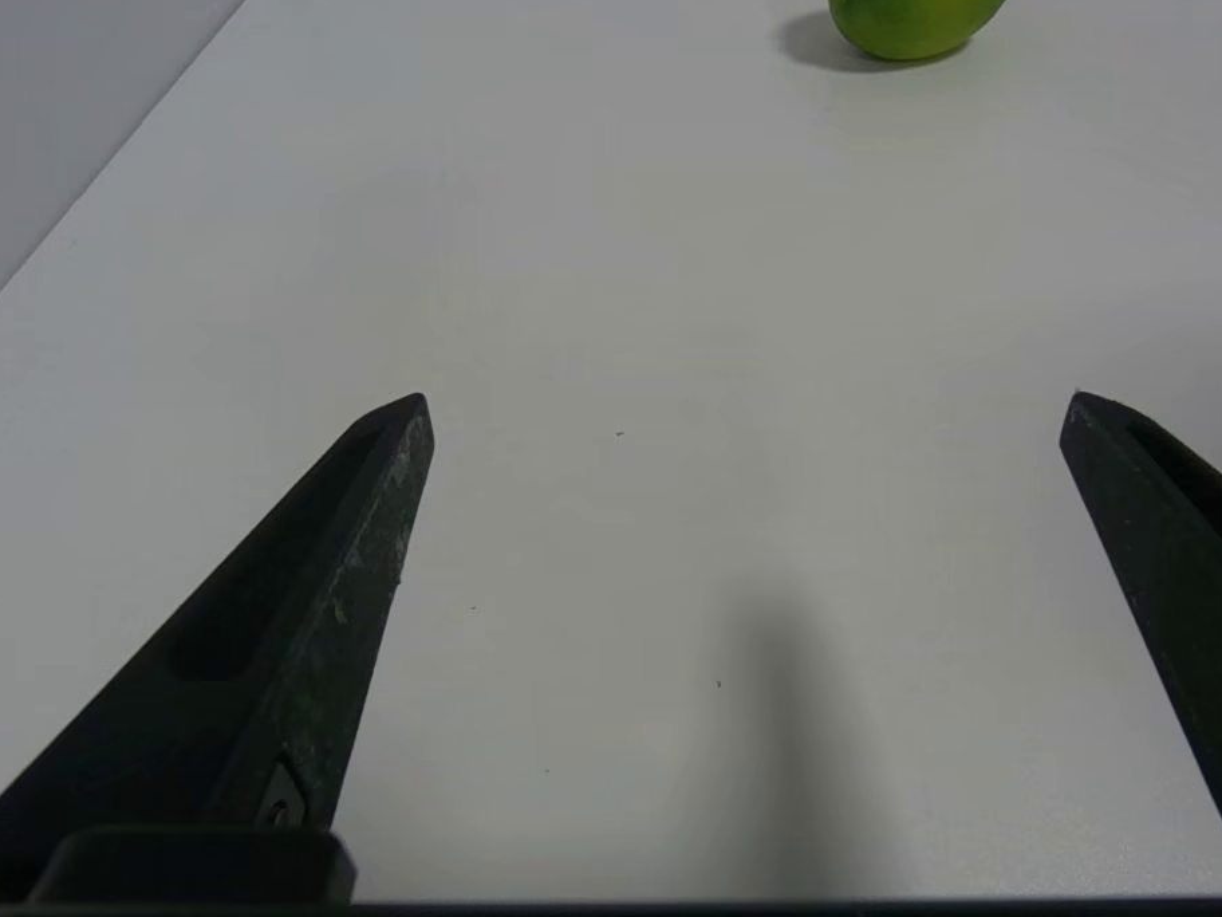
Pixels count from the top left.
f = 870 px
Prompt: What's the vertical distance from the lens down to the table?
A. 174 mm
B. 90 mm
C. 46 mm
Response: A. 174 mm

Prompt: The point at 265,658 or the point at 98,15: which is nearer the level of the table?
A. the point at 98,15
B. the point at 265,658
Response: A. the point at 98,15

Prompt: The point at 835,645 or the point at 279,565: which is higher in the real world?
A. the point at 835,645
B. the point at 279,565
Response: B. the point at 279,565

